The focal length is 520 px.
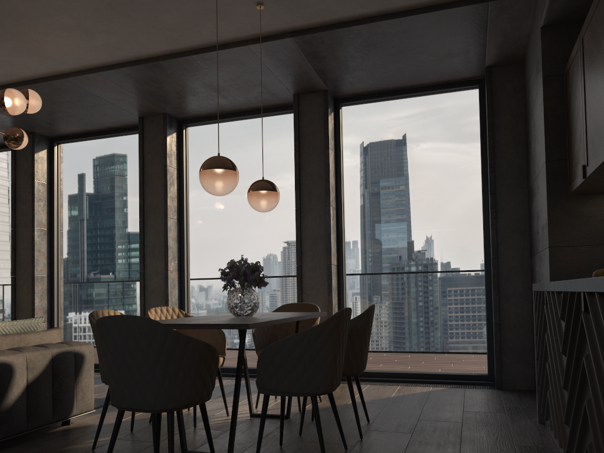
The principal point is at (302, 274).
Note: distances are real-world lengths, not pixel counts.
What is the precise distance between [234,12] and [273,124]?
1.95 metres

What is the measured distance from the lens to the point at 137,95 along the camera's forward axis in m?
5.42

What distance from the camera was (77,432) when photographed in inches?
140

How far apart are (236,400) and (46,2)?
125 inches

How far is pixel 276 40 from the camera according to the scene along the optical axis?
4301 mm

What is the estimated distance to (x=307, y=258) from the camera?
5415mm

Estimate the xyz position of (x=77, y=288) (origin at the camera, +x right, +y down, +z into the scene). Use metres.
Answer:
(-2.86, 0.18, 6.64)

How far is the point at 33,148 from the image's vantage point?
6.54 metres

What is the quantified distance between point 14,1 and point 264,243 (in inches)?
123

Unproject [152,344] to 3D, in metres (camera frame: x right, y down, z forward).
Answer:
(-0.67, 0.31, 2.32)

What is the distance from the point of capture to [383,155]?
215 inches

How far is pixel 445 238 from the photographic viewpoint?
5245mm

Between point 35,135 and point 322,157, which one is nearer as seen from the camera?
point 322,157

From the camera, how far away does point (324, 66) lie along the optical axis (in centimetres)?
482

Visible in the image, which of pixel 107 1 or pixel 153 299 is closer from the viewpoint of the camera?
pixel 107 1

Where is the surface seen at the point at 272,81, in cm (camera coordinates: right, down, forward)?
(-29, -190, 514)

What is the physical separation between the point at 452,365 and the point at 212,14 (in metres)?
3.83

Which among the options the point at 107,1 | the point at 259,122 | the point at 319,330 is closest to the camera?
the point at 319,330

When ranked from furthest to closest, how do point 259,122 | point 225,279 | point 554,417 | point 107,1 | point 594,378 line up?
point 259,122, point 107,1, point 225,279, point 554,417, point 594,378

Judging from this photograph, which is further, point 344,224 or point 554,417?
point 344,224

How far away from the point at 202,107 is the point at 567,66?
12.2ft

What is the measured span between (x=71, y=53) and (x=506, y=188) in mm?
4087

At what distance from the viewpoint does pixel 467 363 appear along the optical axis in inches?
203
